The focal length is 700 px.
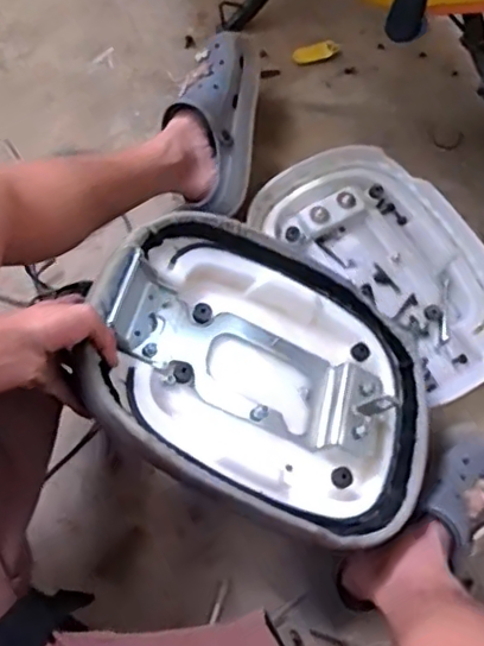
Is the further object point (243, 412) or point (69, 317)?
point (243, 412)

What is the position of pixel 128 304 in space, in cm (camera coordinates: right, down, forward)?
(-10.7, -2.0, 65.2)

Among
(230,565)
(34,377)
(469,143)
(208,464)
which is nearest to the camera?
(34,377)

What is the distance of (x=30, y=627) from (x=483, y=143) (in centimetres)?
87.1

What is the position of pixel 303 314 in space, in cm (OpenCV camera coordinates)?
(6.4, -1.4, 76.6)

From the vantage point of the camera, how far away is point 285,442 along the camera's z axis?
2.301 feet

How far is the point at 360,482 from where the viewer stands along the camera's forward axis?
71.8cm

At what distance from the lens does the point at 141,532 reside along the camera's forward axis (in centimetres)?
79.2

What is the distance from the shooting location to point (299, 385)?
736 mm

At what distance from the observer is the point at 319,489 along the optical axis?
0.69 metres

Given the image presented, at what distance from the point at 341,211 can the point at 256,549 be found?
429mm

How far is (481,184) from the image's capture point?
1009 mm

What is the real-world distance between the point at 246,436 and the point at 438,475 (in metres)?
0.23

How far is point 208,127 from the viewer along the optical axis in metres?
0.87

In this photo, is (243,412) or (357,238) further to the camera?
(357,238)

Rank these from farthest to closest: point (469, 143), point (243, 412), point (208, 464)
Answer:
point (469, 143)
point (243, 412)
point (208, 464)

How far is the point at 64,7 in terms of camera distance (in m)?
1.01

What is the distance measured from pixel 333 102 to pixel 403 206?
0.656 feet

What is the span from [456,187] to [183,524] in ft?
1.95

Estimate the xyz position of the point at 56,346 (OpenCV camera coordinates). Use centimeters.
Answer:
(-15.1, 1.6, 56.4)

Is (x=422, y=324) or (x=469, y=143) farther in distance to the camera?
(x=469, y=143)

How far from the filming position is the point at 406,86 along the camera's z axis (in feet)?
3.44

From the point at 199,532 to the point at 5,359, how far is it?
0.37 meters
